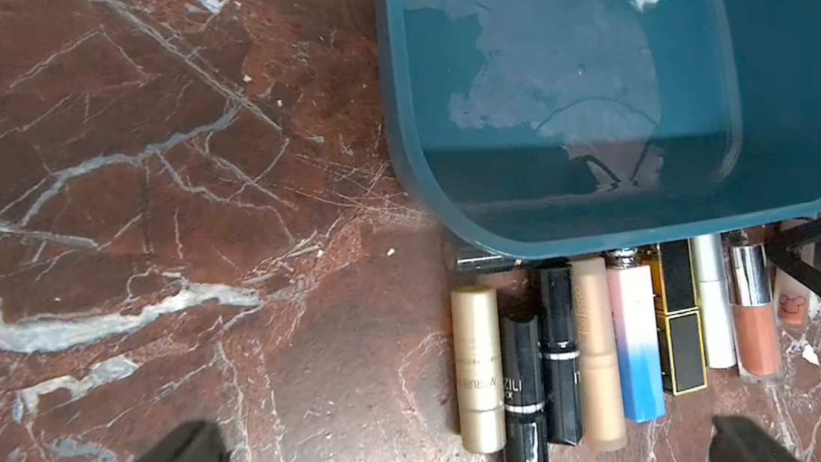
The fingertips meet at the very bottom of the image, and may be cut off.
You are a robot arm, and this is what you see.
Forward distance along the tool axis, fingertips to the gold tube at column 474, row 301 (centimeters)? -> Approx. 10.8 centimeters.
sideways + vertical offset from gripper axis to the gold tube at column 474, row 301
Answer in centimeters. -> Right 0.5 centimeters / down 6.3 centimeters.
